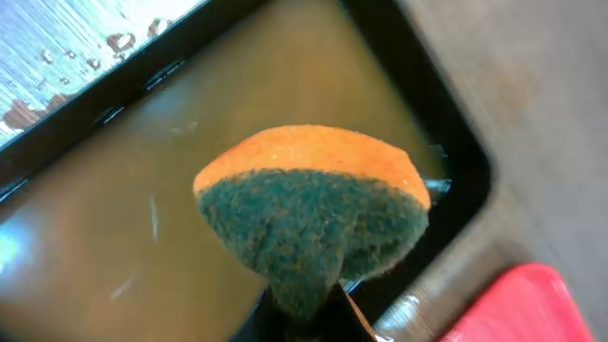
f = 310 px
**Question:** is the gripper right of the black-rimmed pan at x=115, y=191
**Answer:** yes

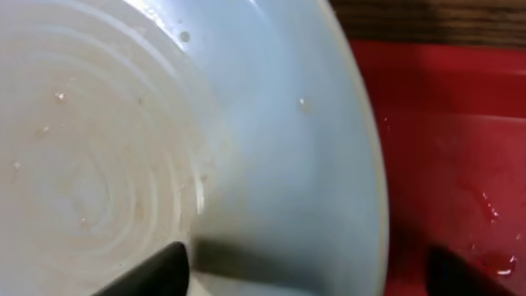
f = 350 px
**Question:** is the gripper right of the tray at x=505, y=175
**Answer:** no

